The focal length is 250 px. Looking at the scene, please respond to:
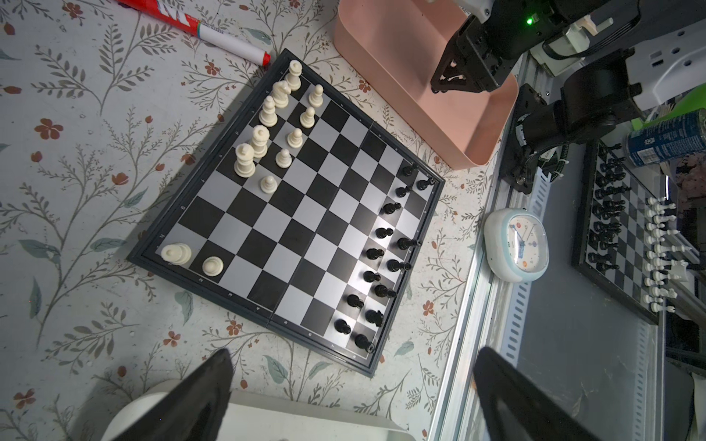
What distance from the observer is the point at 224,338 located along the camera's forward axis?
236 mm

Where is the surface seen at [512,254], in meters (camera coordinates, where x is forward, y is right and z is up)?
(0.357, 0.229, -0.046)

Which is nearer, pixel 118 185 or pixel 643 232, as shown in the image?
pixel 118 185

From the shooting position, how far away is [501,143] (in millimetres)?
430

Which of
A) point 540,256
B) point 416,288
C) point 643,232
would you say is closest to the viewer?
point 416,288

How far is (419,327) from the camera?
32.0 cm

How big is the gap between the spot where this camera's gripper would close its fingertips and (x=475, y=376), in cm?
4.8

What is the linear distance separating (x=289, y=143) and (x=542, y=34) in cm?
26.0

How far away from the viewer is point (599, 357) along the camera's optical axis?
0.455m

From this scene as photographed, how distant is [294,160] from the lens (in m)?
0.263

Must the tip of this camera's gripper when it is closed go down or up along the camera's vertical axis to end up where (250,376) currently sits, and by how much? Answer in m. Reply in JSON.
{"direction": "down", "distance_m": 0.091}

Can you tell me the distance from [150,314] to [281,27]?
0.321 m

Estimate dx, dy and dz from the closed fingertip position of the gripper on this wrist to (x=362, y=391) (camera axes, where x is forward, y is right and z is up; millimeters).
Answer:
(186, 11, -130)

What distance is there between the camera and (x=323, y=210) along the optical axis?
0.268 meters

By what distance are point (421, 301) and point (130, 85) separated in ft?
1.253

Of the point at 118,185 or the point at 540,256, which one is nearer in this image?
the point at 118,185

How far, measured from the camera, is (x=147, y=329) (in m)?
0.215

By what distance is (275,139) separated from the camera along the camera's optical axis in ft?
0.849

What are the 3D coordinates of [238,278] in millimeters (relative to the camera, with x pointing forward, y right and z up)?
(229, -106, -50)

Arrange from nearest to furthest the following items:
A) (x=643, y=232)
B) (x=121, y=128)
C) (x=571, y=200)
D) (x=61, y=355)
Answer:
(x=61, y=355) < (x=121, y=128) < (x=571, y=200) < (x=643, y=232)

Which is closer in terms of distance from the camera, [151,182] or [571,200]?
[151,182]

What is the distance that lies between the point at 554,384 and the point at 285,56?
589 millimetres

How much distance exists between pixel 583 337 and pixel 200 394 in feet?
1.987

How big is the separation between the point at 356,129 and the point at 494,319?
325 millimetres

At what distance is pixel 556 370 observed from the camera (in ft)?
1.324

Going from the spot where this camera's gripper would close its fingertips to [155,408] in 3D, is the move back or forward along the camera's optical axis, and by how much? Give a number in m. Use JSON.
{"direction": "back", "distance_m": 0.028}

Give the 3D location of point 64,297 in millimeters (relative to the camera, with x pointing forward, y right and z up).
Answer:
(197, -230, -57)
